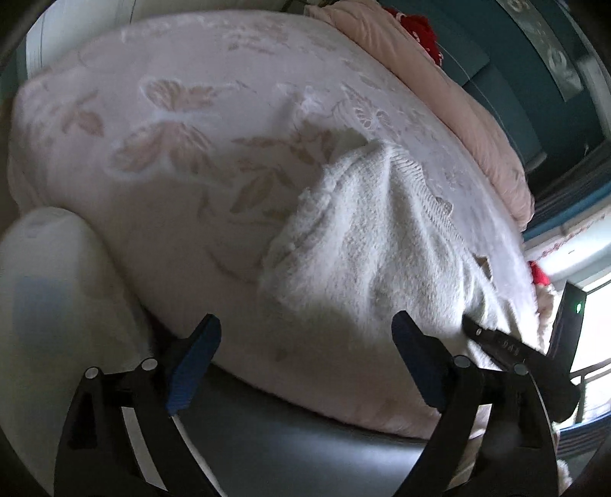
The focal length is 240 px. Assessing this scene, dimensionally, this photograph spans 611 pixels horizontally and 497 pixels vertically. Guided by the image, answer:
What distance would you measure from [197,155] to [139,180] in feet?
0.141

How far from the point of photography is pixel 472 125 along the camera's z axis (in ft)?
2.514

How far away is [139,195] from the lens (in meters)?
0.108

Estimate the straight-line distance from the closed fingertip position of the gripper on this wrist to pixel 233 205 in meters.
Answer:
0.076

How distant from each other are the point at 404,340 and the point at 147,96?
23.9cm

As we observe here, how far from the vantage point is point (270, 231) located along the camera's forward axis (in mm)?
146

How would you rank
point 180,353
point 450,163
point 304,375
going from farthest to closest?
1. point 450,163
2. point 304,375
3. point 180,353

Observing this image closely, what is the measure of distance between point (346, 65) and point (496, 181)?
3.669ft

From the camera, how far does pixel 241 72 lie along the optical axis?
196 mm

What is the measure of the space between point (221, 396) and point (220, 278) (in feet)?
0.220

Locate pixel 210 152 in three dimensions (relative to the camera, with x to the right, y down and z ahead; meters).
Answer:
(-0.065, -0.066, 0.142)

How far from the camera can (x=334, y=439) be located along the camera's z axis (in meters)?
0.130

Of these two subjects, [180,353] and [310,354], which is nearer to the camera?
[180,353]

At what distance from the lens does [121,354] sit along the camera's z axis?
0.259ft

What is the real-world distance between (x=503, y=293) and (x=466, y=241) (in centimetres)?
24.5

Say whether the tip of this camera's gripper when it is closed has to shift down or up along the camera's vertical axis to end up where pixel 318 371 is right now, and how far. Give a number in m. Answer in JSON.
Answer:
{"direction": "down", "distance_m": 0.043}

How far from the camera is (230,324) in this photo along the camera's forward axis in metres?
0.117

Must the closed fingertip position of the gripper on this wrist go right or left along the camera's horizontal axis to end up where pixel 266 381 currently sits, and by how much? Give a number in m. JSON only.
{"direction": "left", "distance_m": 0.022}

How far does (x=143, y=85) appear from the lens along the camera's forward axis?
0.127 meters

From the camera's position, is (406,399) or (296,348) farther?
(406,399)

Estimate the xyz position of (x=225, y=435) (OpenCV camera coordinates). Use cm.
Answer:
(-4.4, 10.5, 9.5)

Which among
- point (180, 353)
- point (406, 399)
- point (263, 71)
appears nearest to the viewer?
point (180, 353)

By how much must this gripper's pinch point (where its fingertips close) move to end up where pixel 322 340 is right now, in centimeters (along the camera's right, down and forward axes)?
(1.2, 2.2, 0.8)

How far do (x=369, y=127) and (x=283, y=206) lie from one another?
0.220m

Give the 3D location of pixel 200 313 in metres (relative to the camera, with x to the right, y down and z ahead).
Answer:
(-0.054, 0.033, 0.110)

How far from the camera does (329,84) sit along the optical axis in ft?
0.951
